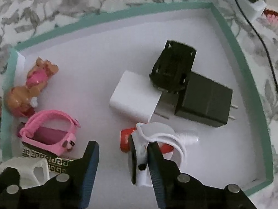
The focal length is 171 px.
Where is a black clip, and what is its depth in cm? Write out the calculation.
Location: (173, 66)
Edge pixels: (156, 60), (190, 74)
Size in the image = √((190 - 156)² + (74 - 60)²) = 37 px
Real size ≈ 3.4 cm
Depth = focal length × real size / size in the image = 171 × 3.4 / 37 = 15.7 cm
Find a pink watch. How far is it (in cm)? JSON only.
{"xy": [51, 130], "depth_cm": 18.1}
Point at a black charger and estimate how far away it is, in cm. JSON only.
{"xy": [204, 99], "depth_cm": 14.5}
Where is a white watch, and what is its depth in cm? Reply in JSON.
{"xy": [142, 148], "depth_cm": 12.2}
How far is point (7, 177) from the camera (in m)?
0.100
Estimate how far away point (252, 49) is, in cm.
18.1
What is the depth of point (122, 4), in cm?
23.6
